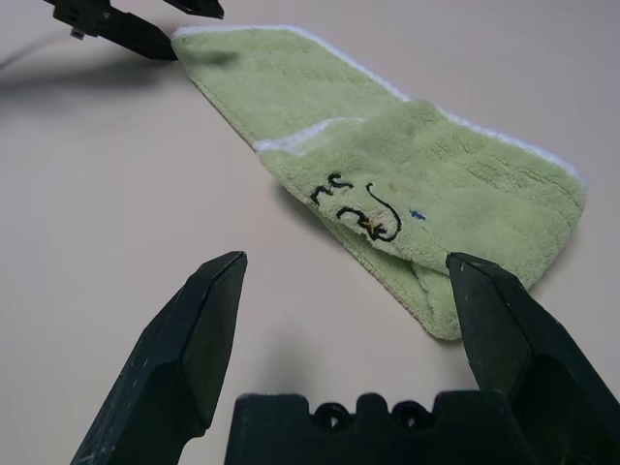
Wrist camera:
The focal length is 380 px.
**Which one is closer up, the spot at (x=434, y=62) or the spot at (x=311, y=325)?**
The spot at (x=311, y=325)

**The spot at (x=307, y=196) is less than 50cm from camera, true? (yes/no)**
Yes

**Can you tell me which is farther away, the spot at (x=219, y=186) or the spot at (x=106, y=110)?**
The spot at (x=106, y=110)

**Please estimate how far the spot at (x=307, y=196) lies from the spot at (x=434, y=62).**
25.9cm

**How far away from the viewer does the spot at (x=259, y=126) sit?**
26.0cm

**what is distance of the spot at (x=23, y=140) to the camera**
24.3cm

